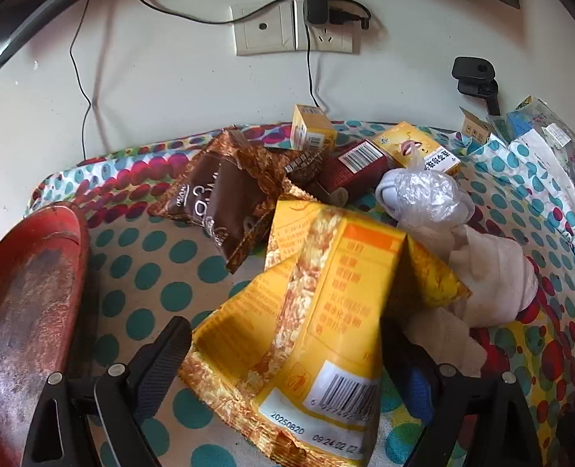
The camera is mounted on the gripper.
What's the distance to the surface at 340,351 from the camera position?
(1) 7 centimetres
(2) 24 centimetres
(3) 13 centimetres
(1) 7 centimetres
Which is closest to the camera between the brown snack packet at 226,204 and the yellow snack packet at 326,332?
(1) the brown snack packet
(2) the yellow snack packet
(2) the yellow snack packet
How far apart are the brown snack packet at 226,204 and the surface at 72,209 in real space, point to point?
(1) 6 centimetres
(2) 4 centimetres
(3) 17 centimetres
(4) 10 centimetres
(3) 17 centimetres
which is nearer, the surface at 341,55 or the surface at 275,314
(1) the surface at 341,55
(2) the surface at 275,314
(2) the surface at 275,314
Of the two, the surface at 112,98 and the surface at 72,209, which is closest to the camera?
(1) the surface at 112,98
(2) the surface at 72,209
(2) the surface at 72,209
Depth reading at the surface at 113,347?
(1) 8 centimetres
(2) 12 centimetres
(2) 12 centimetres
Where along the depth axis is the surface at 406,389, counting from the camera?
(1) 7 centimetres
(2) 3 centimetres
(1) 7 centimetres
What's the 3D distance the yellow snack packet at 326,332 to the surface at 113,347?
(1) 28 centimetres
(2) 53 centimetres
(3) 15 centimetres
(3) 15 centimetres
